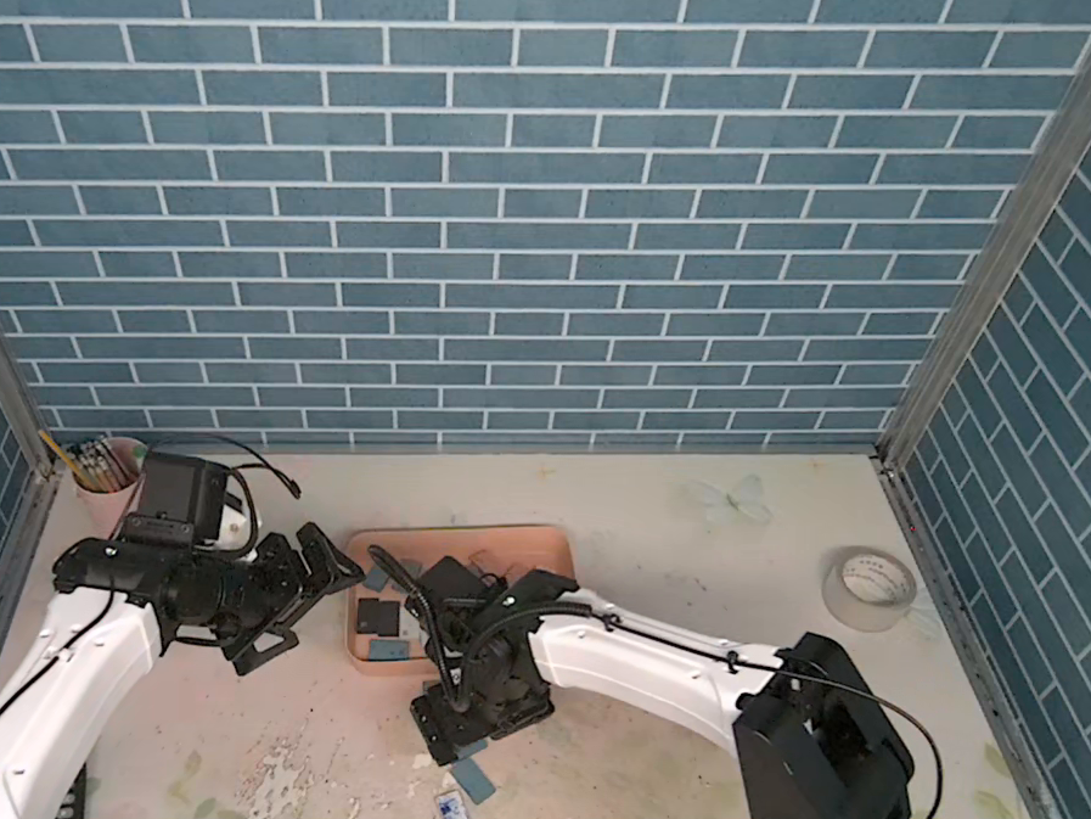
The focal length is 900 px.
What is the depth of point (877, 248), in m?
1.04
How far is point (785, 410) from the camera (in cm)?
122.9
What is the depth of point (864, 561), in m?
1.08
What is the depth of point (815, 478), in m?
1.23
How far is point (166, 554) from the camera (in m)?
0.60
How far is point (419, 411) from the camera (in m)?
1.23
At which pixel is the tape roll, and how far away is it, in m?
(867, 588), 1.101 m
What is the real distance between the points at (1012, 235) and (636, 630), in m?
0.74
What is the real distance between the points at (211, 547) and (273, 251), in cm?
43.2
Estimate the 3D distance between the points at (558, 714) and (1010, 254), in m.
0.74
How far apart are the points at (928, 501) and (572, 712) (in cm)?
61.2
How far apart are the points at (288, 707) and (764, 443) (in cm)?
76.7
